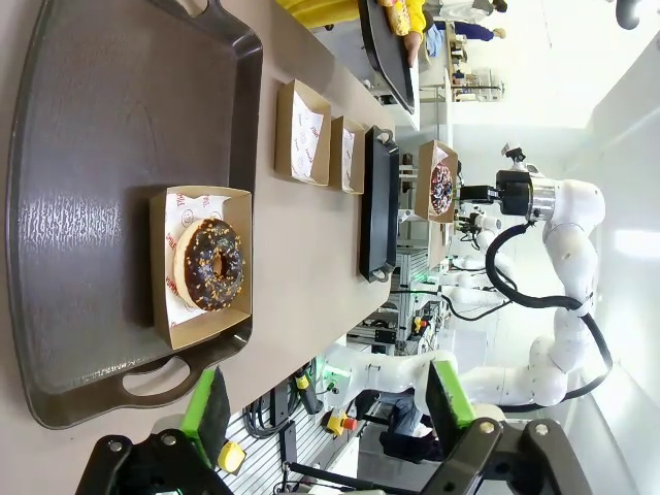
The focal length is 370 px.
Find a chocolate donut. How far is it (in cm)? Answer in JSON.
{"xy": [207, 257], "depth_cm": 34.6}
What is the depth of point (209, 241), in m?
0.35
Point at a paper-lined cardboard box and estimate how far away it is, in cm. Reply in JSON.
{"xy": [292, 141], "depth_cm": 51.7}
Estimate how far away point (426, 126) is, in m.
4.20
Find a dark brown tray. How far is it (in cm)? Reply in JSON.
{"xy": [138, 98], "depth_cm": 28.4}
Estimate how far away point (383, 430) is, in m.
3.57
